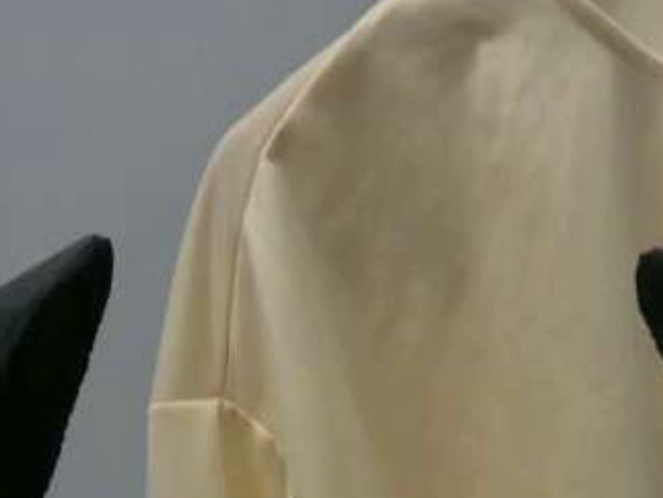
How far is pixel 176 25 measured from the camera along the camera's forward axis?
691mm

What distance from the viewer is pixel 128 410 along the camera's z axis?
0.639 meters

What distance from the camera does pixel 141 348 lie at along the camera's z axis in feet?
2.126

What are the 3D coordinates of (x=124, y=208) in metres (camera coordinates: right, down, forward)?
(-0.202, -0.029, 0.647)

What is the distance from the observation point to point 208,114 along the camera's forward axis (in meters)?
0.698

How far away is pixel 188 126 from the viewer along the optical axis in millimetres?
687

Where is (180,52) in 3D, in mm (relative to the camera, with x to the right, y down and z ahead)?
(-157, -152, 689)

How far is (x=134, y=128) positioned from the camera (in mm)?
658

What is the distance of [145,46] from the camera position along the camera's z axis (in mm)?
671

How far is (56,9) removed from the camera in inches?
24.78

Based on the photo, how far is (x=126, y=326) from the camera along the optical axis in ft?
2.103

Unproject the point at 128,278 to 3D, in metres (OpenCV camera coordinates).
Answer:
(-0.200, 0.022, 0.650)
